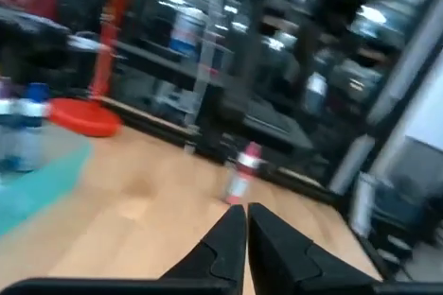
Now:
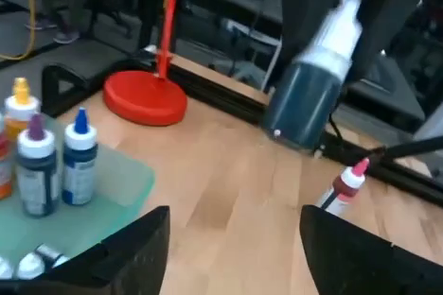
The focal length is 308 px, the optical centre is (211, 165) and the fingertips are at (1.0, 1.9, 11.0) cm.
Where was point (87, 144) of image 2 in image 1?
[37, 111]
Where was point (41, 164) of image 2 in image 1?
out of view
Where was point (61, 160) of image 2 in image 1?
[12, 127]
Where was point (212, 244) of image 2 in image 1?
[139, 205]
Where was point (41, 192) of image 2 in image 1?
out of view
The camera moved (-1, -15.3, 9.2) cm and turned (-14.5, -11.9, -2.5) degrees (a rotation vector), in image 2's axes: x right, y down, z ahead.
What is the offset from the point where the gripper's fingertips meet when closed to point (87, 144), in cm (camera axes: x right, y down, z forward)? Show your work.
Same point in image 1: (37, 111)
Lens distortion: small
Corrected for the turn = (37, 111) rotated by (14.5, 11.9, 2.5) degrees = (108, 28)
Disparity in y = 28 - 144 = -116 px
Pixels from centre = 28 - 165 = -137 px
Depth = (focal length · move down - pixels from centre · move ahead) / disparity = (308 · (-15.3) - (-137) · 9.2) / (-116) = (-4712.4 - (-1260.4)) / (-116) = -3452 / (-116) = 29.8 cm
Right of the camera = (x - centre x) · depth / focal length = (87 - 211) · 29.8 / 308 = -12.0 cm
Down from the camera = (y - centre y) · depth / focal length = (144 - 165) · 29.8 / 308 = -2.0 cm
Offset = (right, down, depth) - fingertips = (-12.0, -2.0, 29.8) - (1.0, 1.9, 11.0) = (-13.0, -3.9, 18.8) cm
Is that point where the fingertips would close? no
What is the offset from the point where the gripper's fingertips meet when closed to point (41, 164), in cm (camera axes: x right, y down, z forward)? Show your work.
Same point in image 1: out of view, so can't triangulate
Estimated depth ≈ 27.8 cm
Right of the camera ≈ -15.5 cm
Down from the camera ≈ -0.1 cm
Offset = (right, down, depth) - fingertips = (-15.5, -0.1, 27.8) - (1.0, 1.9, 11.0) = (-16.5, -2.0, 16.8) cm
Is that point where the fingertips would close? no
